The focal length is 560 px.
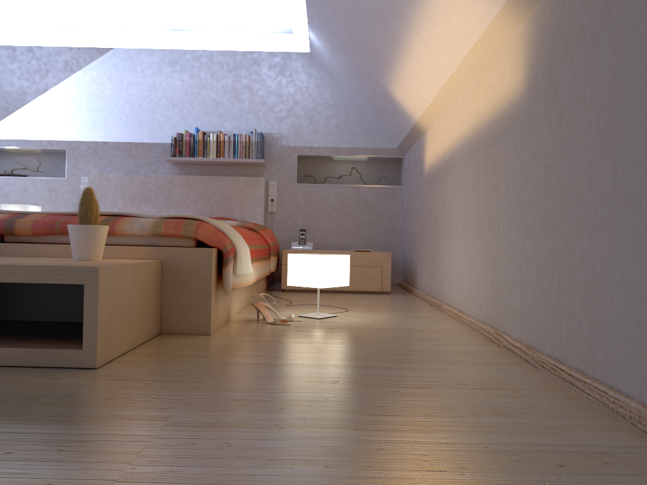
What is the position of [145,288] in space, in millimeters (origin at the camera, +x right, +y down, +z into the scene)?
(-669, 175, 2108)

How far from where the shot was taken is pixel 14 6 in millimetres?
4871

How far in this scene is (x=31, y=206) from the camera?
16.1ft

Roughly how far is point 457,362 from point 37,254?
1725 millimetres

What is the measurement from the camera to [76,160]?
17.5 ft

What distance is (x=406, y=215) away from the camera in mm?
5044

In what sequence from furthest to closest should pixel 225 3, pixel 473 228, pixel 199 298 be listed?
1. pixel 225 3
2. pixel 473 228
3. pixel 199 298

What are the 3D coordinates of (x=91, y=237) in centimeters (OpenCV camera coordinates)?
(-84, -2, 204)

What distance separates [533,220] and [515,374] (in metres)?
0.55

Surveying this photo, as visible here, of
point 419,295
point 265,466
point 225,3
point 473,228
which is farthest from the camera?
point 225,3

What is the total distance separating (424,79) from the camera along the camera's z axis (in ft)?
11.1

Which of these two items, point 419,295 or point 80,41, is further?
point 80,41

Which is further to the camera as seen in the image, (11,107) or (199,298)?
(11,107)

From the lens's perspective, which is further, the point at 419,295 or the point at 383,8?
the point at 419,295

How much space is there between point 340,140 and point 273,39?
3.81 ft

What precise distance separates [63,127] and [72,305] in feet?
12.2

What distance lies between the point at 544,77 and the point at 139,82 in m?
4.38

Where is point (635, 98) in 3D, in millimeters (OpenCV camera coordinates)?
(735, -338, 1318)

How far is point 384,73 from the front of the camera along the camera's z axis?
12.9ft

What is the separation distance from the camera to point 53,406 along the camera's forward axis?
129 cm

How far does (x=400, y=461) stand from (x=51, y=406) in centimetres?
82

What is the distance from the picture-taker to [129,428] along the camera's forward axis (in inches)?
45.5

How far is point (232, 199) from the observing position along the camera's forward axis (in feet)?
17.2
